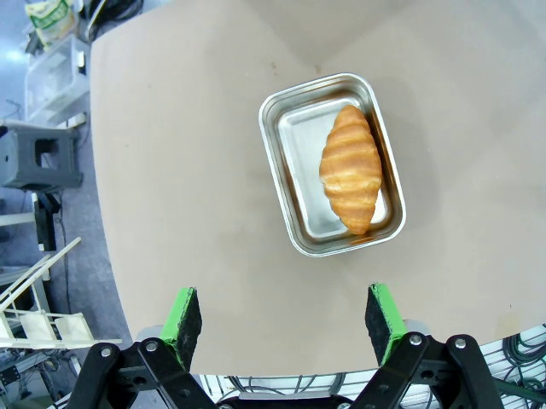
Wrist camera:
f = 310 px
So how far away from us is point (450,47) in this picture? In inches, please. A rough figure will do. 13 inches
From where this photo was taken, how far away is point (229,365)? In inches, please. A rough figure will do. 17 inches
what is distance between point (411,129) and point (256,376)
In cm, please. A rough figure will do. 41 centimeters
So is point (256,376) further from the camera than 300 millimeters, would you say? yes
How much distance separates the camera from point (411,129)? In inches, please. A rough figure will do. 14 inches
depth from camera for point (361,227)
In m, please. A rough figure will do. 0.34 meters
